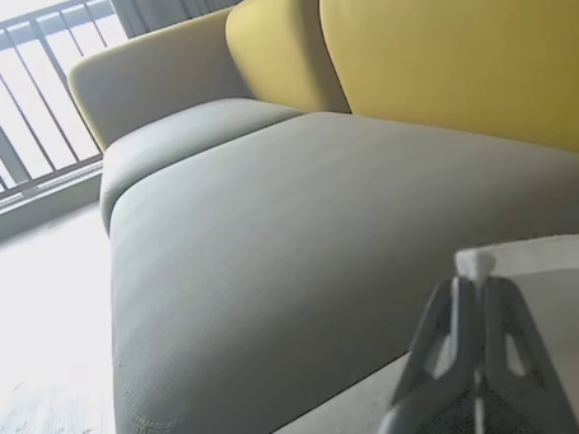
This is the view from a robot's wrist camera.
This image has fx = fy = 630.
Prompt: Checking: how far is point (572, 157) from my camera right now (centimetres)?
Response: 66.9 centimetres.

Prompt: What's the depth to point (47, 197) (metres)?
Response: 3.692 metres.

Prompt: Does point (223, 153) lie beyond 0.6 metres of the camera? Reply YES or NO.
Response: YES.

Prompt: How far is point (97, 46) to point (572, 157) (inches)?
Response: 140.5 inches.

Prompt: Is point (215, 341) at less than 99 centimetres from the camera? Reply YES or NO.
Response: YES.

